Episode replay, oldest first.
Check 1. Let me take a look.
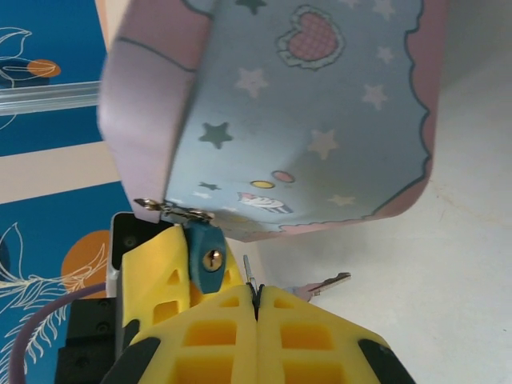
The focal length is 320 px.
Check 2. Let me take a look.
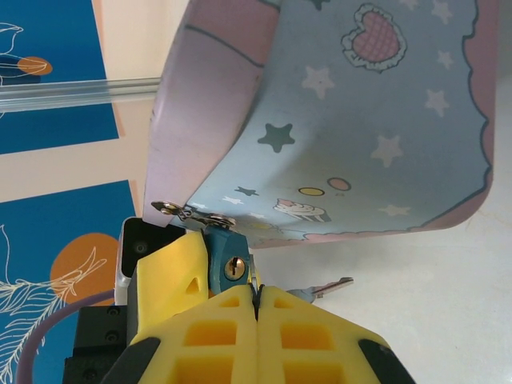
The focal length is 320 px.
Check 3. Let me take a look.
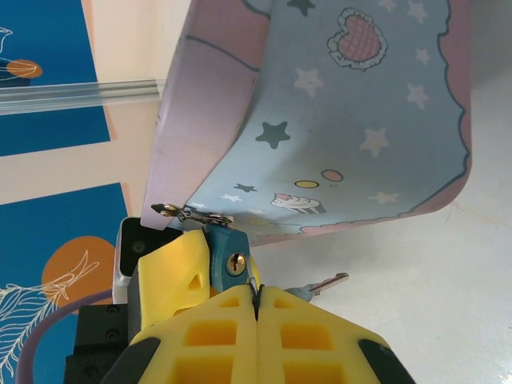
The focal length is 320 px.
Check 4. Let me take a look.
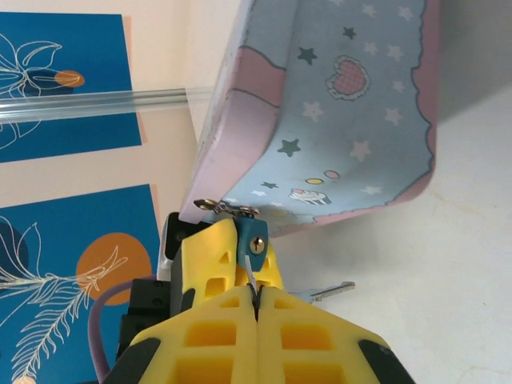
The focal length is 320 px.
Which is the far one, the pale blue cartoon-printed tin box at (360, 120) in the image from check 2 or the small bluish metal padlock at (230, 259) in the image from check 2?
the small bluish metal padlock
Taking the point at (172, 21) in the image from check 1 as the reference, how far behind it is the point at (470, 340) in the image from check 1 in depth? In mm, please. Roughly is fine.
roughly 77 mm
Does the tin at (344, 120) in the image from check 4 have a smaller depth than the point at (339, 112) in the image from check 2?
nope
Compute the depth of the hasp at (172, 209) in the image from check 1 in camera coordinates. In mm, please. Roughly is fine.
roughly 131 mm
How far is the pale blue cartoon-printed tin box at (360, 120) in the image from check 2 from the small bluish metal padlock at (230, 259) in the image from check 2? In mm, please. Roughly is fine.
roughly 65 mm
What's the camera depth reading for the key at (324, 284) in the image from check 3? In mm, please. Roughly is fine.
roughly 249 mm
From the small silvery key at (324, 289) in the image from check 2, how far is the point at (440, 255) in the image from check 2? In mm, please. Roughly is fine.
roughly 119 mm
